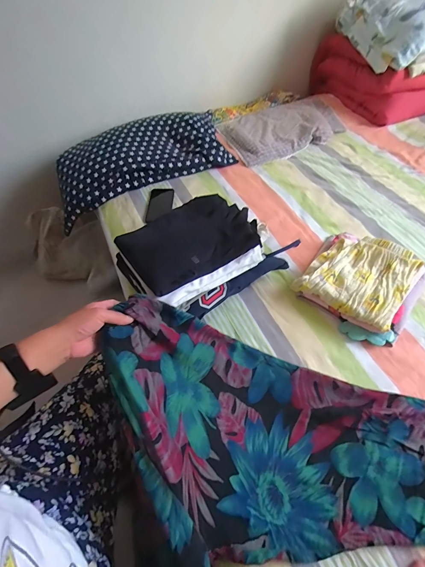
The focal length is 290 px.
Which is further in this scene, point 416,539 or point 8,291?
point 8,291

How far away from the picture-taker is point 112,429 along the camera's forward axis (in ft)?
1.810

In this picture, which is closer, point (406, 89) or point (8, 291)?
point (406, 89)

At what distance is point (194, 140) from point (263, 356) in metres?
0.839

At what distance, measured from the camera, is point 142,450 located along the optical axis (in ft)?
1.428

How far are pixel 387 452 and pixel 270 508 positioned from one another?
0.743 feet

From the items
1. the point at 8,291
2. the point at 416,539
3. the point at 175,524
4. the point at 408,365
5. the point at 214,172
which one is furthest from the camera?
the point at 8,291

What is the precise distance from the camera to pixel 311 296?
69.5cm

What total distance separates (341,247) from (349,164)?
1.551 ft

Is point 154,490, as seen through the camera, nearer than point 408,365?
Yes

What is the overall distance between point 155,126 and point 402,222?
2.991 ft

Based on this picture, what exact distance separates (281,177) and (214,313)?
23.19 inches

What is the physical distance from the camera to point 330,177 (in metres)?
1.017

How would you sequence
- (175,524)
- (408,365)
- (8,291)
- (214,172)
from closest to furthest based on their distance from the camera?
(175,524) < (408,365) < (214,172) < (8,291)

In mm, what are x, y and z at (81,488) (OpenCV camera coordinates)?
(-214, 335, 477)

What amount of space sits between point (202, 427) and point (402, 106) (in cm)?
134.8

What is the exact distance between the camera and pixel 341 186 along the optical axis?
3.205 ft

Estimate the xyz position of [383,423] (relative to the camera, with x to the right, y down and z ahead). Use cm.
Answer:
(31.4, 25.7, 53.6)

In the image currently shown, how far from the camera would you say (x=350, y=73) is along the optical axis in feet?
3.925

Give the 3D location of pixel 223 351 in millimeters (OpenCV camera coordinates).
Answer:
(22, 135, 577)

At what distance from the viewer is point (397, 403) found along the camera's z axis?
1.815ft

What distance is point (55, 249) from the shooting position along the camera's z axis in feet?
4.048

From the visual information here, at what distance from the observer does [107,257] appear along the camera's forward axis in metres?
1.303
